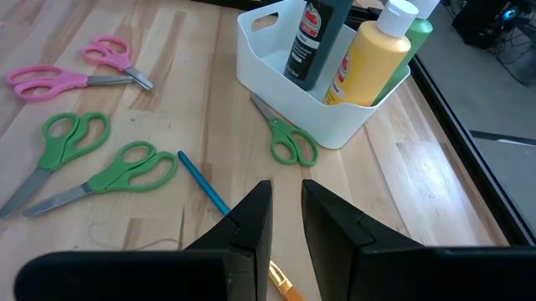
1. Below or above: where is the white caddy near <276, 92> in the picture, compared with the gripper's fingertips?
above
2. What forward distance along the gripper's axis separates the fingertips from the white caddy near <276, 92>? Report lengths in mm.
approximately 241 mm
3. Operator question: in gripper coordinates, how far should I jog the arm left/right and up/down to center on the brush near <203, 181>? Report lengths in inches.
left: 2.8 in, then down: 2.6 in
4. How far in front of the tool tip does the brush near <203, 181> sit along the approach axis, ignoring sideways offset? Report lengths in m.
approximately 0.144 m
